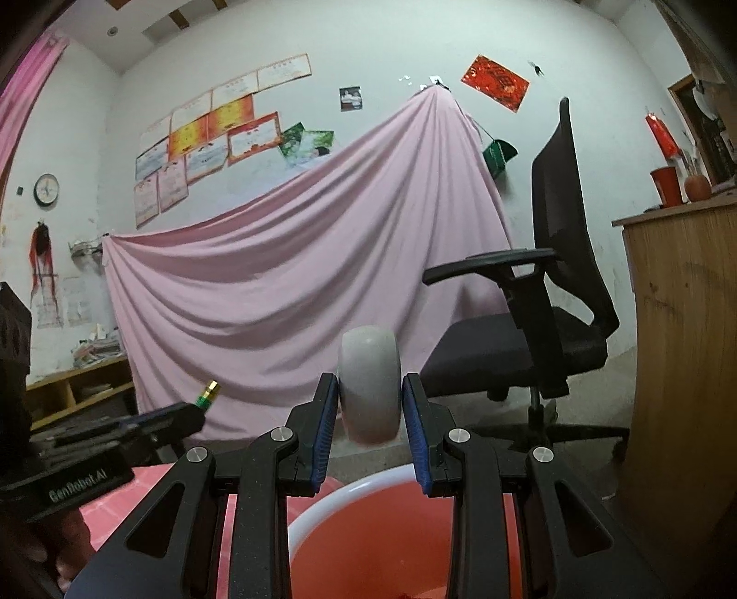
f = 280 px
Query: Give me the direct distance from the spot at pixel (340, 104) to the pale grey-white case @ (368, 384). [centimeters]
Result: Approximately 134.5 cm
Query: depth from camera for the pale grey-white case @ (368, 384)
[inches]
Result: Approximately 4.5 in
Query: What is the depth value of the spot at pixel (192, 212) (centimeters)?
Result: Approximately 110.3 cm
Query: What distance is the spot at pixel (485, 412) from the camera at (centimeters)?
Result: Approximately 110.0 cm
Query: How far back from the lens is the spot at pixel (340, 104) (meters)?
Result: Approximately 1.048 m
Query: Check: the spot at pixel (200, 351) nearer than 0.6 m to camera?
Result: No
